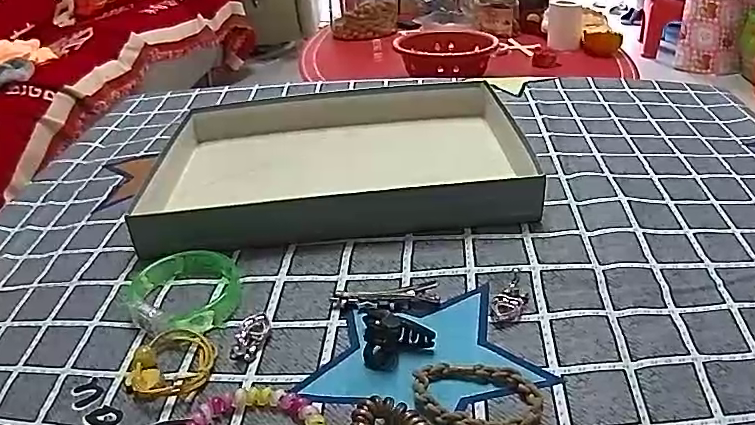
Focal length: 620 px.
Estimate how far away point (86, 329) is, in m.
0.333
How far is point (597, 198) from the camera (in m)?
0.448
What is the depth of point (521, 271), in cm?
37.5
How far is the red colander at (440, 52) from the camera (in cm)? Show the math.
Actual size ≈ 15.9 cm
Opposite edges: (397, 52), (495, 52)
Apparent size = 495 − 397 = 98 px
Depth = focal length × actual size / apparent size = 620 × 15.9 / 98 = 100.6 cm
